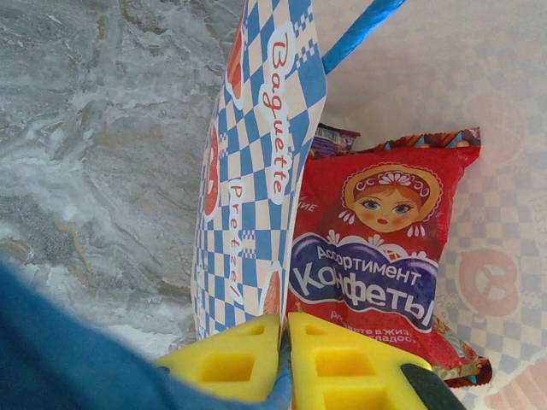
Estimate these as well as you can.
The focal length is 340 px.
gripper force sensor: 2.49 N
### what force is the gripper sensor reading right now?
2.49 N

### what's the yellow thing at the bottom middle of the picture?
that's the pair of yellow gripper fingers with holes in them.

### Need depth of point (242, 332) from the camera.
Around 0.077 m.

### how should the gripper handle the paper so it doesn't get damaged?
grip it gently and don't yank, it can tear

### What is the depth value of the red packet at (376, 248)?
Estimated at 0.218 m.

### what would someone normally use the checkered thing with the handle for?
it's used for carrying food or other shopping.

